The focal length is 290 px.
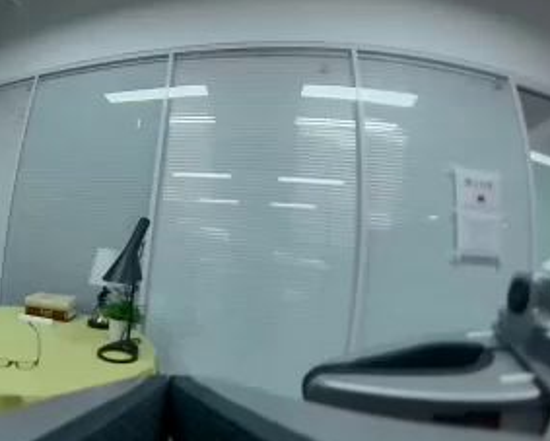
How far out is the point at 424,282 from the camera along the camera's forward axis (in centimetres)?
158.6

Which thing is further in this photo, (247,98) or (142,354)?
(247,98)

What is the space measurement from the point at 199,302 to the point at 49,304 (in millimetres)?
772

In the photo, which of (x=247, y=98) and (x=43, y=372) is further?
(x=247, y=98)

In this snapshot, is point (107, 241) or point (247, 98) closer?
point (107, 241)

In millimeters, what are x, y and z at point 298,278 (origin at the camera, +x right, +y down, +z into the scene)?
(124, 294, 1539)

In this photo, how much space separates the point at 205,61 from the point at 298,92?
2.025 ft

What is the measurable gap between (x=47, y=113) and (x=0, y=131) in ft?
1.687

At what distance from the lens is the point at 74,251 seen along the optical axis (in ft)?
4.806

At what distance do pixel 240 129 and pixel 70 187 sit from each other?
112.6cm

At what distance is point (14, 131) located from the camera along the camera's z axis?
158.3 cm

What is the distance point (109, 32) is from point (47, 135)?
3.073 ft

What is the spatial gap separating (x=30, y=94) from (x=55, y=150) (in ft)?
2.194

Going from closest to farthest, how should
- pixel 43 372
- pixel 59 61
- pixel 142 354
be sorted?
pixel 43 372 → pixel 142 354 → pixel 59 61

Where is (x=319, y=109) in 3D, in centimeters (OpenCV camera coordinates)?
(27.4, -62.2, 170.1)

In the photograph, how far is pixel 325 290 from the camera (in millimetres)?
1540

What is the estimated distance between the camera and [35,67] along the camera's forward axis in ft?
5.488

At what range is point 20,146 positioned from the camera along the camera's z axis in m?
1.560

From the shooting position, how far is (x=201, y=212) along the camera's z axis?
61.42 inches

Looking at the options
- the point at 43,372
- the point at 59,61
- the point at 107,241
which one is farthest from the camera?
the point at 59,61

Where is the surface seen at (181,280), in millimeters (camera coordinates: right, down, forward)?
(-482, 327, 1494)

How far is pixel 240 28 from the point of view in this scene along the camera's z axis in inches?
69.57

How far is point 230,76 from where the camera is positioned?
1708 mm
